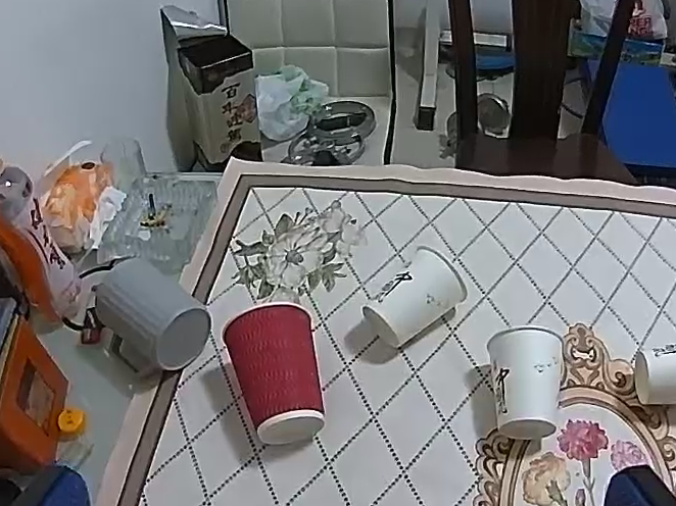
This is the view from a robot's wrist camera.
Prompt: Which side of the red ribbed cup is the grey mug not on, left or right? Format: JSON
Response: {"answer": "right"}

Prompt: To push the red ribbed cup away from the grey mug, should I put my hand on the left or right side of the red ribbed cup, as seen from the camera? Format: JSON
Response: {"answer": "left"}

